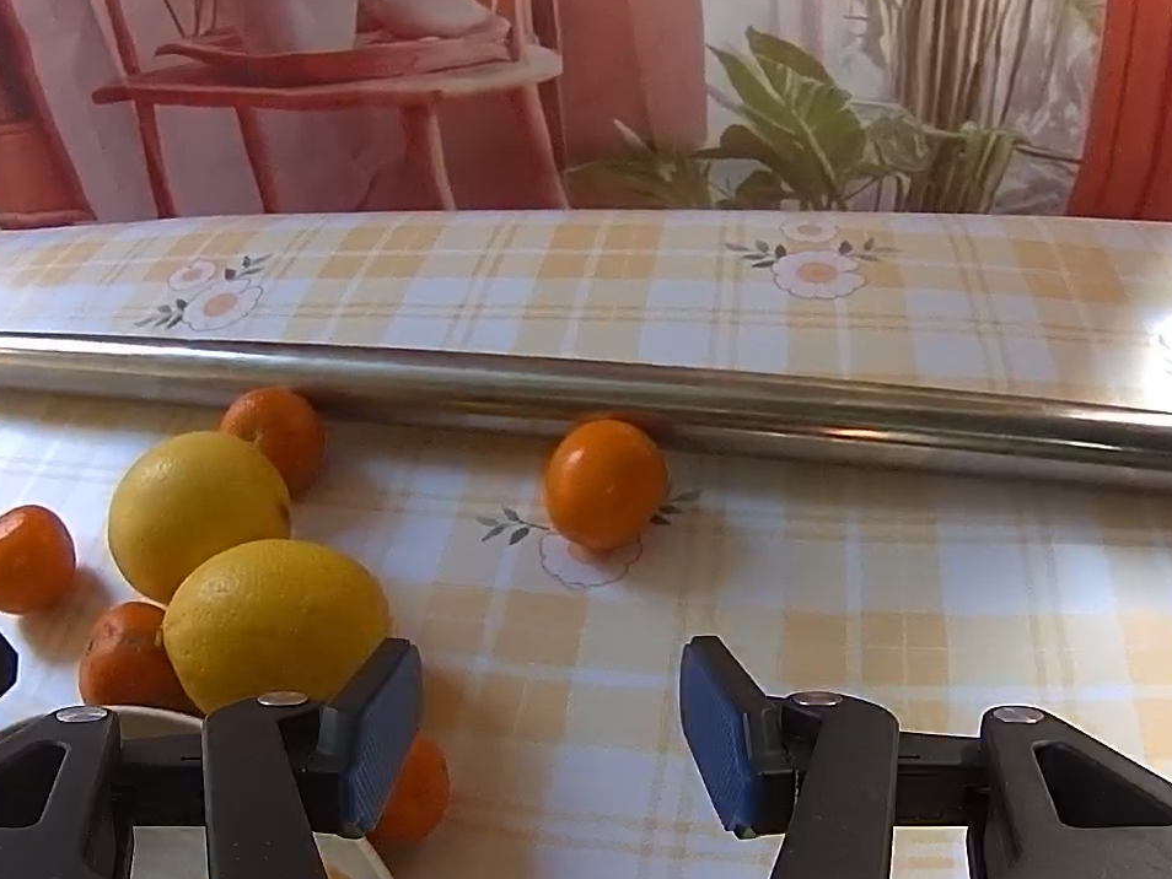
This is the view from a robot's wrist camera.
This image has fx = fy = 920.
(1) what depth is the lone mandarin at
Solution: 267 millimetres
(2) What's the depth of the lemon in this frame?
Solution: 220 millimetres
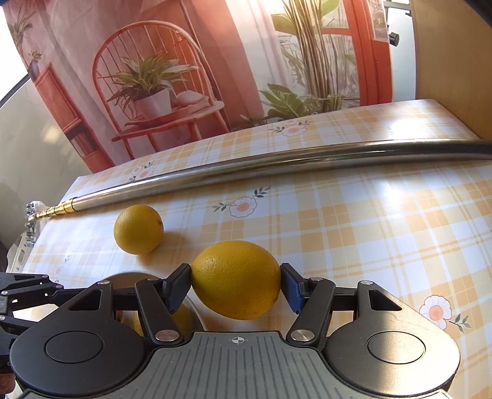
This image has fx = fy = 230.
(3) what depth is the lemon at
Solution: 115 millimetres
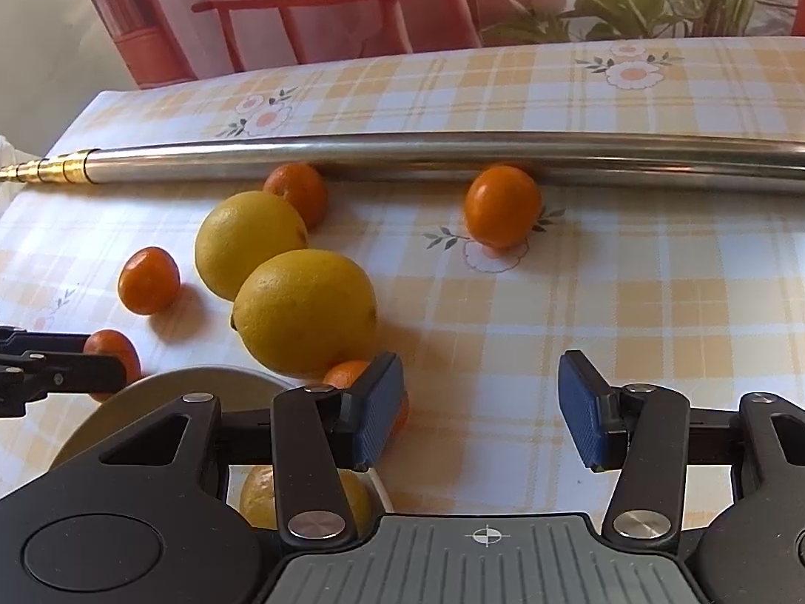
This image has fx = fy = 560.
(4) what depth is the lone mandarin at
Solution: 252 millimetres
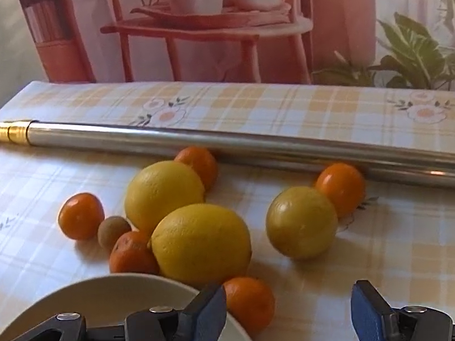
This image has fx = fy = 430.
(5) what depth is the cream bowl at
Solution: 252 millimetres
